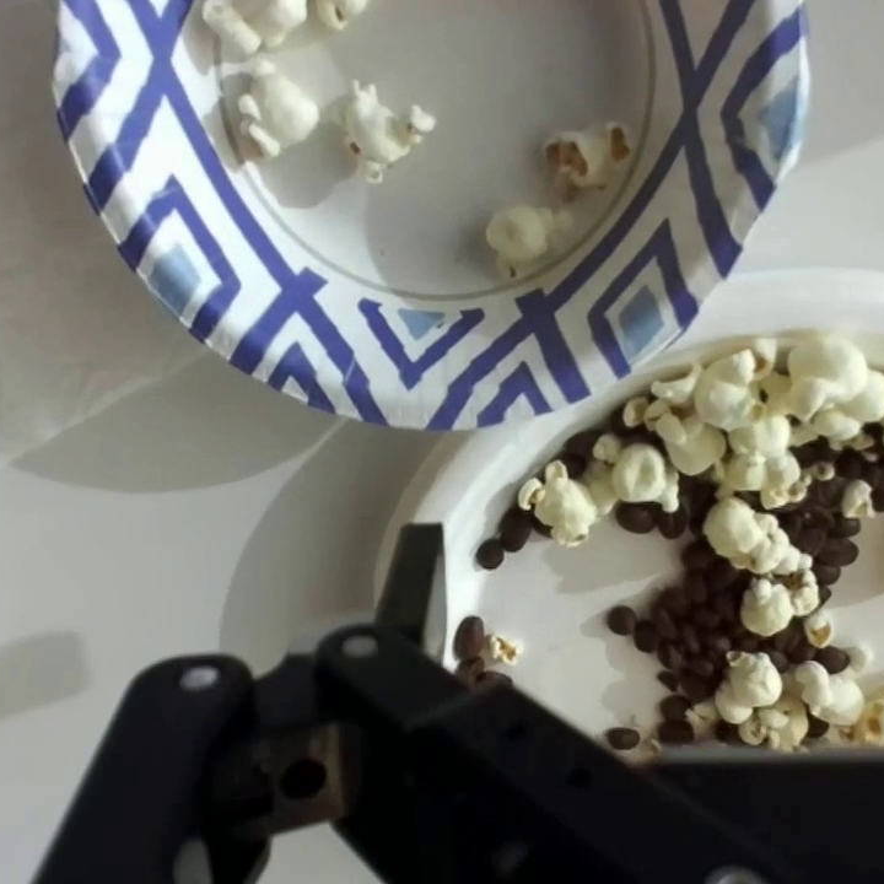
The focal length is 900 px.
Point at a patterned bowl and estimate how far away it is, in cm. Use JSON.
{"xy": [322, 271], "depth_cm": 21.7}
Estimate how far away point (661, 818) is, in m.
0.077
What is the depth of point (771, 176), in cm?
18.1
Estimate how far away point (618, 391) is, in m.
0.220
